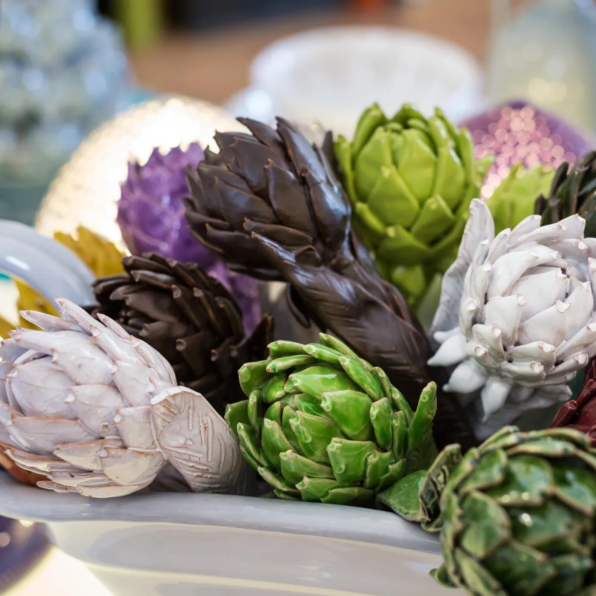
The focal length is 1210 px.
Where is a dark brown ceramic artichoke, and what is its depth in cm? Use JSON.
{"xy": [308, 249], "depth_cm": 50.5}
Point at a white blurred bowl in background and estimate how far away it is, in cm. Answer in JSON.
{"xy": [364, 74], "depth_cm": 129.6}
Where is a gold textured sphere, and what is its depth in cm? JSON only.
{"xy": [113, 155], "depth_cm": 72.2}
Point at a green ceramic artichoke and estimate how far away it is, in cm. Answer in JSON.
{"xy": [329, 425], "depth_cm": 46.6}
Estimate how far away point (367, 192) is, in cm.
54.9
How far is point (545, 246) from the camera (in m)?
0.477
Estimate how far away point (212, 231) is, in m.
0.505
